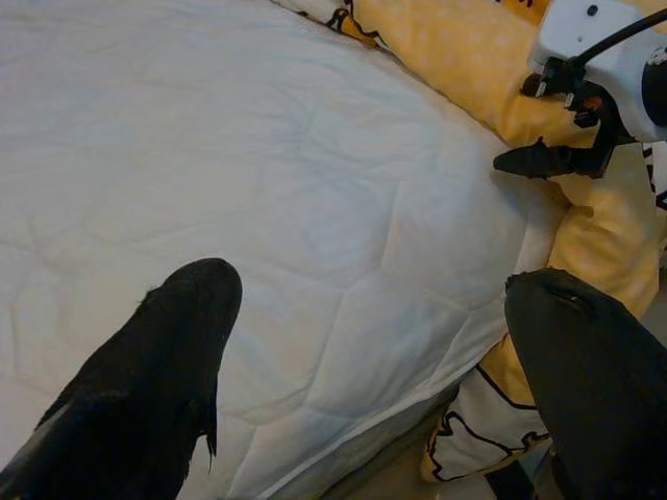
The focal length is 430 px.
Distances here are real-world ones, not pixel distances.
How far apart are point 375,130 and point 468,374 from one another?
0.906 ft

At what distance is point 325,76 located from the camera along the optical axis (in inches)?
17.35

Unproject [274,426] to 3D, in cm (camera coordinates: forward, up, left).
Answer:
(29.7, -12.3, 4.7)

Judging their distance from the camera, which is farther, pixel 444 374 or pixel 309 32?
pixel 309 32

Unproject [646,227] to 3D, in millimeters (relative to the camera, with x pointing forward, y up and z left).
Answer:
(339, 20, -246)

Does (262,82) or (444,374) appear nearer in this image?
(444,374)

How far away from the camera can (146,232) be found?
33.2 centimetres

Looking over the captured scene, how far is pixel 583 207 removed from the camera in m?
0.345

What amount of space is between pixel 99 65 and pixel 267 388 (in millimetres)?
398

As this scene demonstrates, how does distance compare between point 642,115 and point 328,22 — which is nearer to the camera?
point 642,115

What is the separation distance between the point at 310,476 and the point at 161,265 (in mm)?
220

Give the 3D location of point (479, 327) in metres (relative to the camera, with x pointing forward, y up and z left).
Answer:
(0.383, -0.069, -0.126)

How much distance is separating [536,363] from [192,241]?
29.1 centimetres

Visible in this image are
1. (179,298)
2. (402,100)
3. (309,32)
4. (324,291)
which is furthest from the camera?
(309,32)

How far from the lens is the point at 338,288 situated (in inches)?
12.68

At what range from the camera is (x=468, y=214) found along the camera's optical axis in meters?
0.367

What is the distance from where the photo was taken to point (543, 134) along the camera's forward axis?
1.164 ft

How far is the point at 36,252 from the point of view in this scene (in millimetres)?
320

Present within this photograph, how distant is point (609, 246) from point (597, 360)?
0.316 metres

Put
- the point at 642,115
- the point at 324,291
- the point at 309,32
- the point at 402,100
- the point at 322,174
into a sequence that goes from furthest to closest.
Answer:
the point at 309,32 > the point at 402,100 > the point at 322,174 > the point at 324,291 > the point at 642,115

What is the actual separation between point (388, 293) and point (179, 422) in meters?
0.267

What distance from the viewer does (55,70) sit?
1.468 ft

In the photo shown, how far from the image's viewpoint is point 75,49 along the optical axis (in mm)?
468
